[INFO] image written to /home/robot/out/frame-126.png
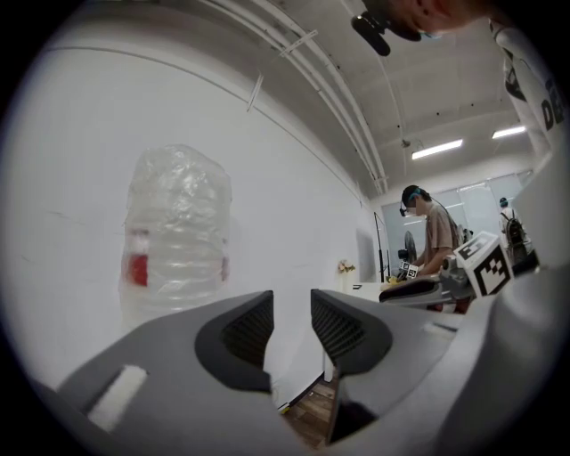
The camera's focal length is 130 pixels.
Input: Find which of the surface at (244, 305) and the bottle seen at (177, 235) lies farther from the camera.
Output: bottle seen at (177, 235)
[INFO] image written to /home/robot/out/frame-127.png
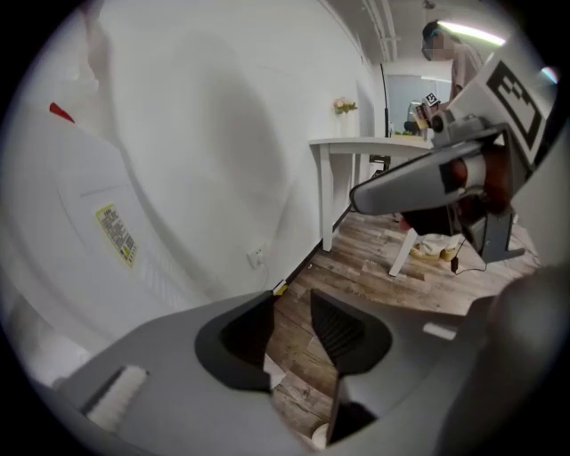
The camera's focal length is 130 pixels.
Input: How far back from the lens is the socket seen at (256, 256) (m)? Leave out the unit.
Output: 0.516
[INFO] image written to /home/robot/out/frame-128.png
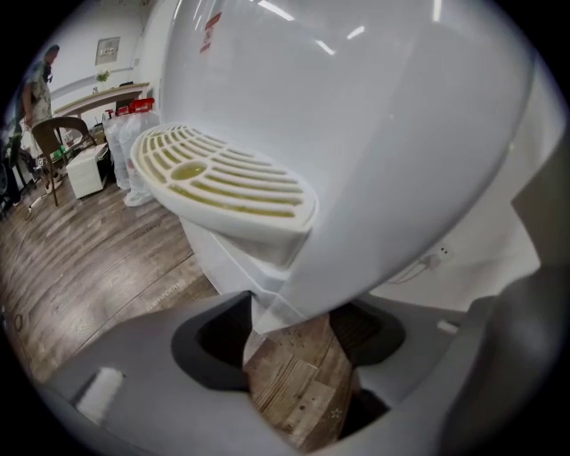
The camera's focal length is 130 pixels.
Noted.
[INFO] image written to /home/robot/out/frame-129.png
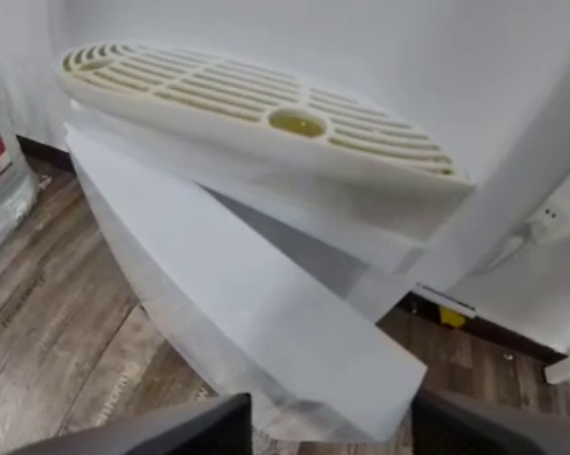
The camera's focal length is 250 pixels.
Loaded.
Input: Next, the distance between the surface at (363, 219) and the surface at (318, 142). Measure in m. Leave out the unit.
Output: 0.038
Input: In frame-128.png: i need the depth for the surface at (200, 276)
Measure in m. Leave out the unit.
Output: 0.400
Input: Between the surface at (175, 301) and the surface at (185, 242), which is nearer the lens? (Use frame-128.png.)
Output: surface at (175, 301)
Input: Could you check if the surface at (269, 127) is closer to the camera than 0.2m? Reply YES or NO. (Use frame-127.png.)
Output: NO
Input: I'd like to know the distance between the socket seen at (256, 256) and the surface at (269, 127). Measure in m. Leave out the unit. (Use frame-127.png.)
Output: 0.483
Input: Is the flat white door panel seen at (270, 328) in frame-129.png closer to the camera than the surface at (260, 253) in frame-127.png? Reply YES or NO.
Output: YES
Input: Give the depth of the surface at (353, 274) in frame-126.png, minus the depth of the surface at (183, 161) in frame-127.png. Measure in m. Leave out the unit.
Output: 0.955
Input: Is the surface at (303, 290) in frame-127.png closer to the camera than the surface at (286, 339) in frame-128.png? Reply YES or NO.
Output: NO
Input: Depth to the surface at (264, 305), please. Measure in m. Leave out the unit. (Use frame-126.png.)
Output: 0.097
